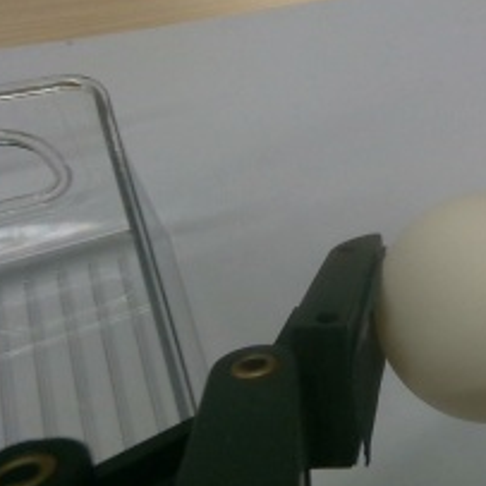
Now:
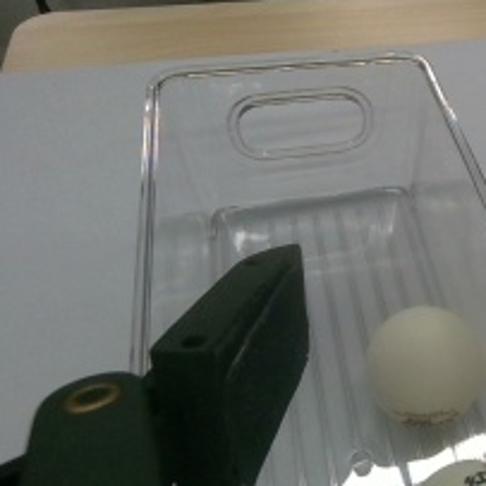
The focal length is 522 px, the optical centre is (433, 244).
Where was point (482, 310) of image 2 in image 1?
hidden
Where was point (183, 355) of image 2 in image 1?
on the gripper
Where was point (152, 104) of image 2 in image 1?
out of view
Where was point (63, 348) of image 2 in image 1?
out of view
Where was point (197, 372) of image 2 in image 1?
on the gripper
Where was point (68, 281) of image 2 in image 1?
out of view
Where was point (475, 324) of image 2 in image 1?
hidden
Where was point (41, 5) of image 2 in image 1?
out of view
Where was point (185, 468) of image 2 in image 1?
on the gripper
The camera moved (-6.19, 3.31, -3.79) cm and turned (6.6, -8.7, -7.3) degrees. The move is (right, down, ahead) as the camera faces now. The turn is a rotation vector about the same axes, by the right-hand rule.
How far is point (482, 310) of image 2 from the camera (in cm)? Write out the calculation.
In image 1: hidden, so can't triangulate
Depth ≈ 22.2 cm
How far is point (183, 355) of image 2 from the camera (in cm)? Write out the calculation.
In image 1: it moves with the camera, so can't triangulate
Depth ≈ 6.4 cm
